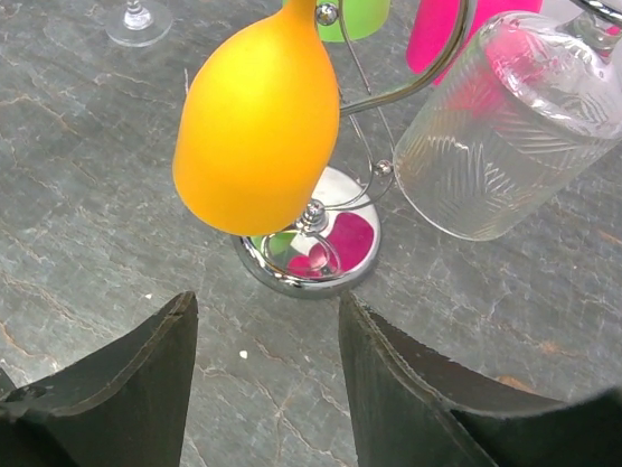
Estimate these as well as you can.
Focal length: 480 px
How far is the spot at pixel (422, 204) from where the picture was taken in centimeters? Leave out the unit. 22.2
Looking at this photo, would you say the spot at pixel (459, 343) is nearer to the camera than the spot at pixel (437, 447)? No
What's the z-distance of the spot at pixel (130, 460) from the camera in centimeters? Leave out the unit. 7.6
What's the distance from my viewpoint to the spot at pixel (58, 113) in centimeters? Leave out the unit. 49.1
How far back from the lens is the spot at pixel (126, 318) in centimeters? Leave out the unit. 40.2
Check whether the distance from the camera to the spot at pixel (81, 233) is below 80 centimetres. Yes
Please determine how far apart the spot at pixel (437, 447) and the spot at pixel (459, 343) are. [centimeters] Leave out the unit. 42.0
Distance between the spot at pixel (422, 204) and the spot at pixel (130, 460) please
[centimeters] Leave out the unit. 17.3
